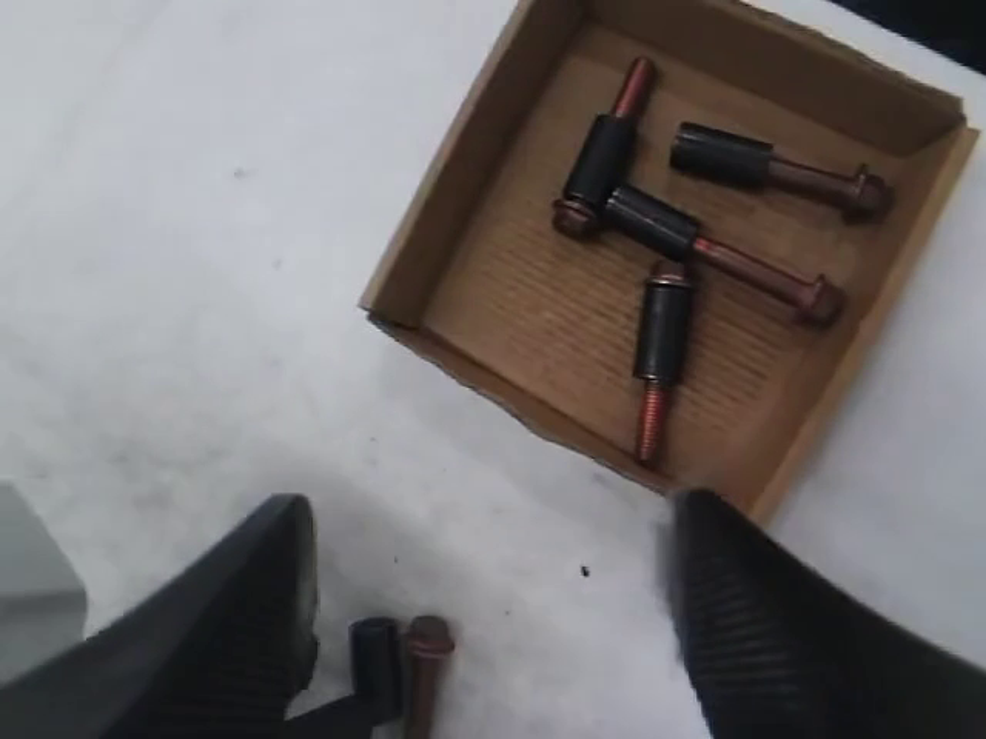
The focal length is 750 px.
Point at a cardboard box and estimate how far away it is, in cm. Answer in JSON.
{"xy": [449, 171], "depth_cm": 27.8}
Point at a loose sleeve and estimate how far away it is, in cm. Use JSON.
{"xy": [373, 664], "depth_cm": 28.2}
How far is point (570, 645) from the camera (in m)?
0.287
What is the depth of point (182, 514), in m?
0.317
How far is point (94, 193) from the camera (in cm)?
34.1
